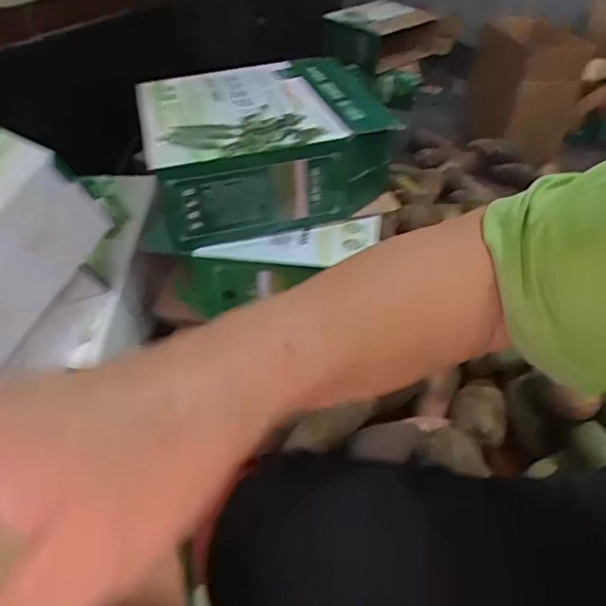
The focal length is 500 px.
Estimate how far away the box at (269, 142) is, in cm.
82.7
